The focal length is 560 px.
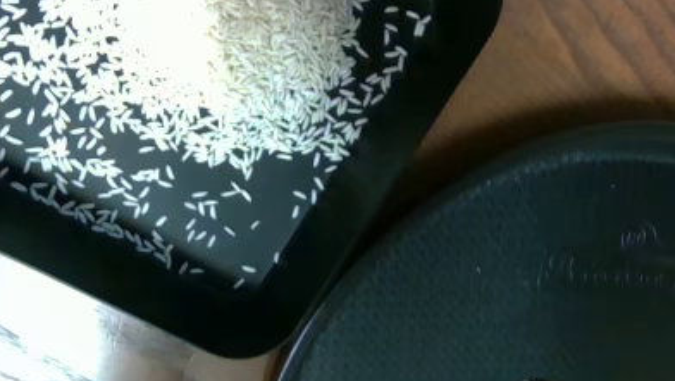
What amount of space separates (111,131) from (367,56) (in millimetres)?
114

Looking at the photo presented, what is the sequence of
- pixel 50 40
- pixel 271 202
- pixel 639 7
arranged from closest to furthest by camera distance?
1. pixel 50 40
2. pixel 271 202
3. pixel 639 7

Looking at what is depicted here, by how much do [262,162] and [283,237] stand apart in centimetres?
3.6

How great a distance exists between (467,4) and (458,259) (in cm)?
11.8

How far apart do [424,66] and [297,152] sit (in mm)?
67

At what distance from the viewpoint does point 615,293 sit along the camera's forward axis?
30.7 centimetres

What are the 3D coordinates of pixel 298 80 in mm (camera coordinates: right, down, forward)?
(-17, -47, 241)

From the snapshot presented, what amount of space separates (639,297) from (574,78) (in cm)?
12.6

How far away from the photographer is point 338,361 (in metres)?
0.274

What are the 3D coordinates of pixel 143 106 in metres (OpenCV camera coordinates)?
(-0.081, -0.035, 0.228)

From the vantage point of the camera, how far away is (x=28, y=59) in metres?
0.213

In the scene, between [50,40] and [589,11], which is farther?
[589,11]

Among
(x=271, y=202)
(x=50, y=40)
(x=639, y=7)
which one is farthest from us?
(x=639, y=7)

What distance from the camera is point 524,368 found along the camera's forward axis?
0.304 m

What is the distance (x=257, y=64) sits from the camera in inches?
9.27

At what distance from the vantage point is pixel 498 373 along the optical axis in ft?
0.988

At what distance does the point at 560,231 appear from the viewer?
11.37 inches

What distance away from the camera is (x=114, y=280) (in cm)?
22.4

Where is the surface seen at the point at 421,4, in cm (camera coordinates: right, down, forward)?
(3.5, -8.0, 24.7)

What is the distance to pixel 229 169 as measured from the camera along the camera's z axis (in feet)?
0.797

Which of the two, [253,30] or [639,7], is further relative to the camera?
[639,7]

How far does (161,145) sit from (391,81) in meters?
0.104

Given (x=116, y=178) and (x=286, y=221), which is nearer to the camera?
(x=116, y=178)
